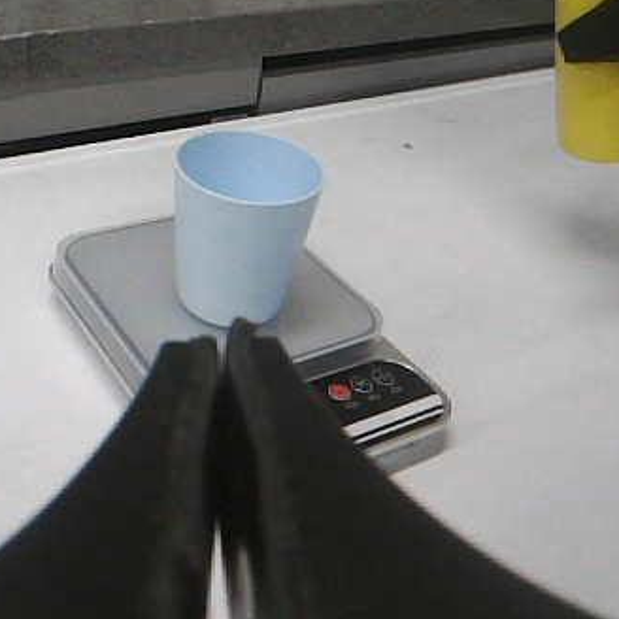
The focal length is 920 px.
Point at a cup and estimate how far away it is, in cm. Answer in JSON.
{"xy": [248, 185], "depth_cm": 49.1}
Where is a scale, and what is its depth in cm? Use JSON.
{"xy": [114, 274], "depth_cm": 50.2}
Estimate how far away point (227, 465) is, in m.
0.11
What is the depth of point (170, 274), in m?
0.51
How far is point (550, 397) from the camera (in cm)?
51.0
